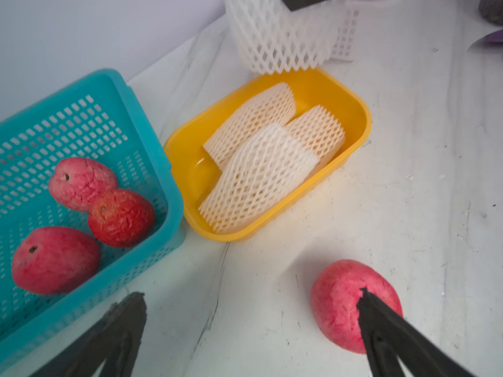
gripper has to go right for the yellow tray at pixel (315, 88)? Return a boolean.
true

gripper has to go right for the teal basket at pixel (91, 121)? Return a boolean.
false

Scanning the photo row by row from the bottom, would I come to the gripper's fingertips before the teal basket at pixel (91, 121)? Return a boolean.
true

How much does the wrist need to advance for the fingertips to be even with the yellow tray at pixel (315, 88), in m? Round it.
0.27 metres

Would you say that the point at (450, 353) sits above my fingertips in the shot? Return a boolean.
false

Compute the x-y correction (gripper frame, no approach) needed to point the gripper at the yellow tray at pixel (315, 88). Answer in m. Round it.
right 0.09 metres / up 0.06 metres

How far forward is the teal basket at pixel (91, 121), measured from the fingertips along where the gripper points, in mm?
256 millimetres

